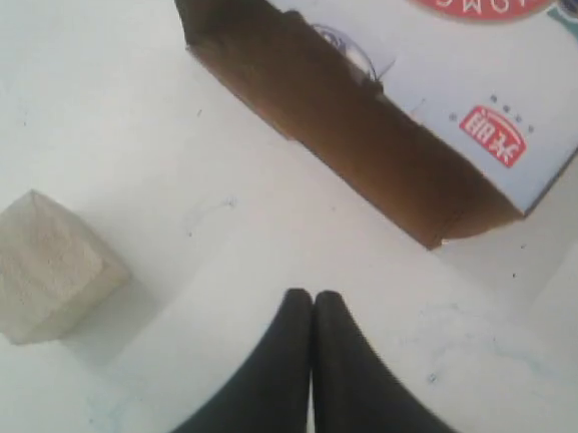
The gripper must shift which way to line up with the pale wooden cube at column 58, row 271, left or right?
left

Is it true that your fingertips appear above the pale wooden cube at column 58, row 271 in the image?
no

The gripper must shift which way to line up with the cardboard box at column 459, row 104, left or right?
right

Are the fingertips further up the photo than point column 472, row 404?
yes

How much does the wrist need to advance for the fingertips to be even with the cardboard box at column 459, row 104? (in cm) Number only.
12.7

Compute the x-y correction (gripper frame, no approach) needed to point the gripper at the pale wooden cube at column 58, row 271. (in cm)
13.4 left, 4.4 down

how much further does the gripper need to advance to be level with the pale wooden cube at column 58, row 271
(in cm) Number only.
13.4

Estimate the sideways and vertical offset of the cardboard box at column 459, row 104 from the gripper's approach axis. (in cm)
6.5 right, 4.2 up

